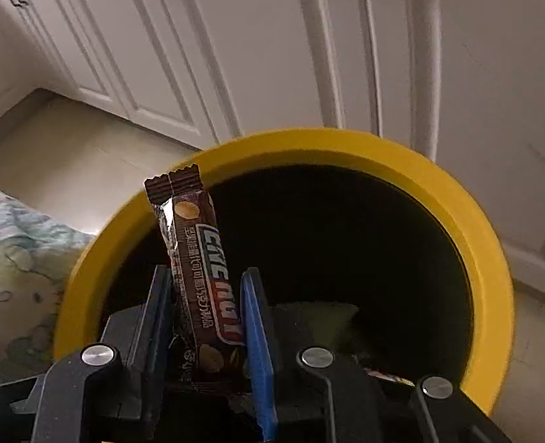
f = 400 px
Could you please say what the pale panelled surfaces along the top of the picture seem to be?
Cabinet doors

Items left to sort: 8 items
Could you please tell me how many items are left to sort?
There are 8 items left to sort.

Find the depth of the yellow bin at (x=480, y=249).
20.5 centimeters

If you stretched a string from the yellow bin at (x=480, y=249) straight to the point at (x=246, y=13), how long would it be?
49.6 centimeters

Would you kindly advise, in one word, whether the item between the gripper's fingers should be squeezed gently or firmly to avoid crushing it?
Gently

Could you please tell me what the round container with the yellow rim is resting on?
The round container with the yellow rim appears to be resting on the floor.

